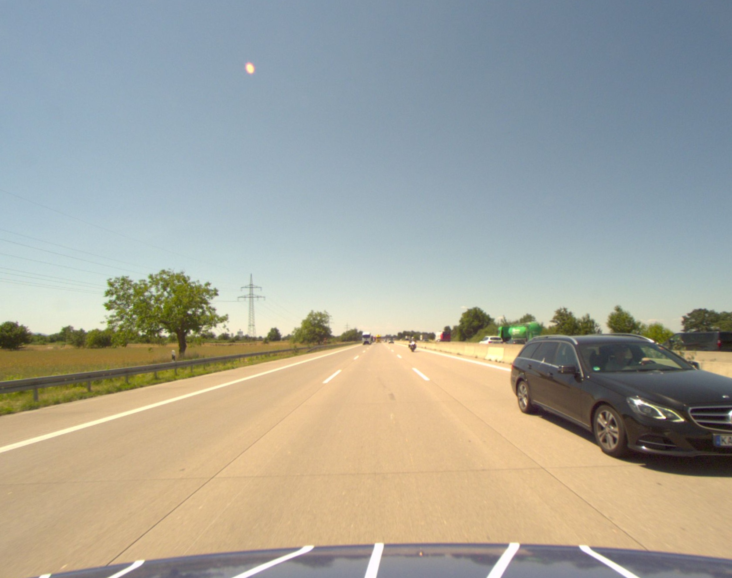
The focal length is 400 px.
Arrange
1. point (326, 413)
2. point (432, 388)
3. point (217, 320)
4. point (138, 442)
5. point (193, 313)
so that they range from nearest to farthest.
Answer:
point (138, 442), point (326, 413), point (432, 388), point (193, 313), point (217, 320)

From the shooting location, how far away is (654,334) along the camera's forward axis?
1710 inches

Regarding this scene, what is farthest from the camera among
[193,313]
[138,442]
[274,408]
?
[193,313]

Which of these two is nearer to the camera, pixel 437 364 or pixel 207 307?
pixel 437 364

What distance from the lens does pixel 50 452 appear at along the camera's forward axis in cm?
633

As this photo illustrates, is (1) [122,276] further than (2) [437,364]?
Yes

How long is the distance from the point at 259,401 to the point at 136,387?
21.9ft

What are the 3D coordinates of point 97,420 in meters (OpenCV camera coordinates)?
(-6.14, 3.04, 9.06)

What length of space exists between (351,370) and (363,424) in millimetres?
13106

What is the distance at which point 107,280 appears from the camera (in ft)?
117

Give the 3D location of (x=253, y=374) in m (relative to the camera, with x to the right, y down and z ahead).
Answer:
(-5.76, 4.47, 20.47)

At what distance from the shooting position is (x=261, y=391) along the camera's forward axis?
13.2m

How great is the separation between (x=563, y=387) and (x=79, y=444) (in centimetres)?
874

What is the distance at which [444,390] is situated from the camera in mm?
11785

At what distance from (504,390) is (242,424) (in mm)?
5574

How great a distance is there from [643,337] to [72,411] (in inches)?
2092

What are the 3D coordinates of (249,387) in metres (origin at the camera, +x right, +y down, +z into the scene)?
(-4.26, 3.68, 14.59)

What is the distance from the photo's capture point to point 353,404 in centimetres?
989

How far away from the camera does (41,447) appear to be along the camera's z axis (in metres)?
6.70

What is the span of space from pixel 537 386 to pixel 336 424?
154 inches

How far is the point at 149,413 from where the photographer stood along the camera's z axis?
9.58 m

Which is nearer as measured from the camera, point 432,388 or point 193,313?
point 432,388

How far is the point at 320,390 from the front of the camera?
42.6 feet
